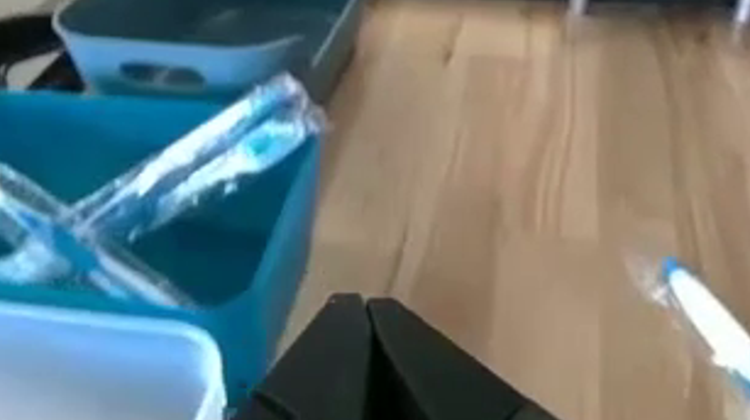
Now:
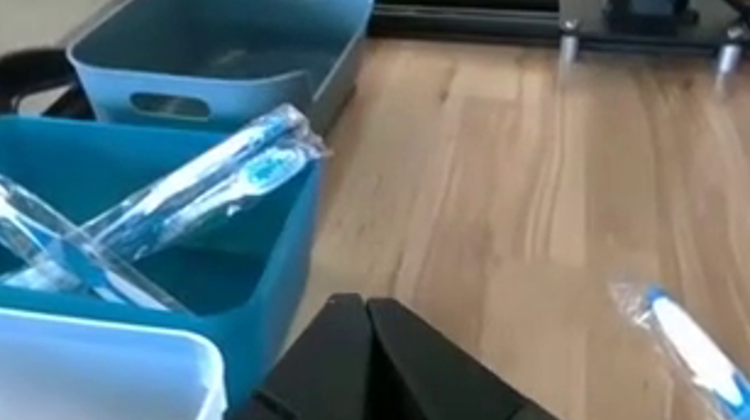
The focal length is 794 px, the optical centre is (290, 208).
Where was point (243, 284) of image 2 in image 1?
[242, 267]
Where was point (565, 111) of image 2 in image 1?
[575, 68]
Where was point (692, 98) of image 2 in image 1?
[708, 52]
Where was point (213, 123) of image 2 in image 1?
[208, 93]
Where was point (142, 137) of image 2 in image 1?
[134, 111]
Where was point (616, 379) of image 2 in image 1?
[632, 359]
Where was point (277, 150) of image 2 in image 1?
[274, 123]
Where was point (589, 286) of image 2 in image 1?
[603, 259]
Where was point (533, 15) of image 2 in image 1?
out of view
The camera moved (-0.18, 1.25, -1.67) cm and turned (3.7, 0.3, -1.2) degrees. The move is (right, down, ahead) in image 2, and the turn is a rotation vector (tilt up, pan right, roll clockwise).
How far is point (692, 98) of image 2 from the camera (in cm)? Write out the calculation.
In image 1: (708, 52)
Lens distortion: small
Corrected for the turn = (708, 52) rotated by (-3.7, -0.3, 1.2) degrees = (701, 114)
Disparity in y = 114 − 98 = 16 px
Pixels from centre = 114 − 208 = -94 px
Depth = (focal length × move down − pixels from centre × move ahead) / disparity = (794 × 1.25 − (-94) × (-1.67)) / 16 = (992.5 − 156.98) / 16 = 835.52 / 16 = 52.2 cm
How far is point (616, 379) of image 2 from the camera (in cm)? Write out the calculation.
In image 1: (632, 359)
Lens distortion: small
Corrected for the turn = (632, 359) rotated by (-3.7, -0.3, 1.2) degrees = (628, 420)
Disparity in y = 420 − 379 = 41 px
Pixels from centre = 420 − 208 = 212 px
Depth = (focal length × move down − pixels from centre × move ahead) / disparity = (794 × 1.25 − 212 × (-1.67)) / 41 = (992.5 − (-354.04)) / 41 = 1346.54 / 41 = 32.8 cm
